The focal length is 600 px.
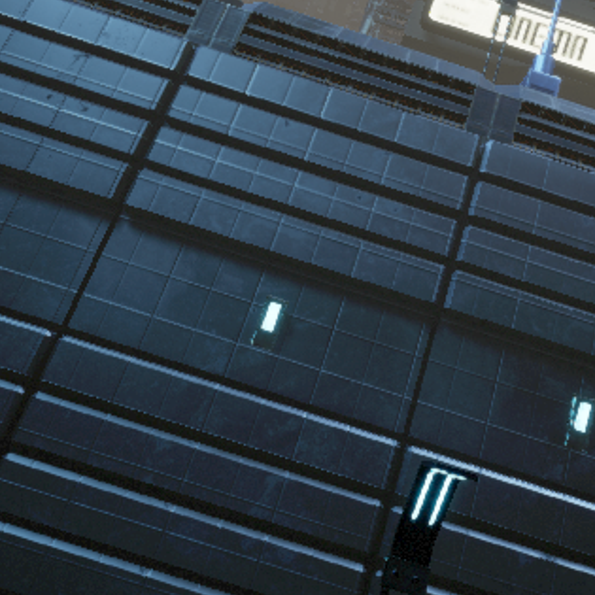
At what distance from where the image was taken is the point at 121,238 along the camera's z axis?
36.3 ft

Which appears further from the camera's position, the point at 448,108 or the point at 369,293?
the point at 448,108

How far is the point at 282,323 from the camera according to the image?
1072 cm

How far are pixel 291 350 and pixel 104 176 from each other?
4553mm

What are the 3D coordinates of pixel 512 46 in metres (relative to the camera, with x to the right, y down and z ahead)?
(9.32, -10.90, 24.30)

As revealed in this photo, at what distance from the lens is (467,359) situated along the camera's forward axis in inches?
416

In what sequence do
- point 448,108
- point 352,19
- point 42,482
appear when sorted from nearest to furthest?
point 42,482 → point 448,108 → point 352,19

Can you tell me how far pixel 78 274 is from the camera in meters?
10.9

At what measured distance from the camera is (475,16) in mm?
24635

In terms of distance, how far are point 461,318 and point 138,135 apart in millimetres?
6762

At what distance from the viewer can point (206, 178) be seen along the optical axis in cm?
1108

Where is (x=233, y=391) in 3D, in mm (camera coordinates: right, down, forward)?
(-994, 1493, 10321)

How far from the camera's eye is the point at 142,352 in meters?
10.9

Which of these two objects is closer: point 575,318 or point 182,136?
point 575,318

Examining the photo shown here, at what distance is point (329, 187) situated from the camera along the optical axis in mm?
11040

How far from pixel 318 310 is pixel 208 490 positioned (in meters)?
3.34

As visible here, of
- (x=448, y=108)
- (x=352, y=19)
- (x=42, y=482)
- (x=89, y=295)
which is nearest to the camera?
(x=42, y=482)

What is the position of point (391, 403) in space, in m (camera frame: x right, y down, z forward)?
(1.66, 1.76, 10.43)

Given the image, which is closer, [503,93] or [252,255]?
[252,255]

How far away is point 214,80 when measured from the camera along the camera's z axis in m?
11.5

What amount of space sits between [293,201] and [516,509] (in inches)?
253

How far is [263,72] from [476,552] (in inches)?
366

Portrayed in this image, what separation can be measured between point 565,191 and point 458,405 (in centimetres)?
460
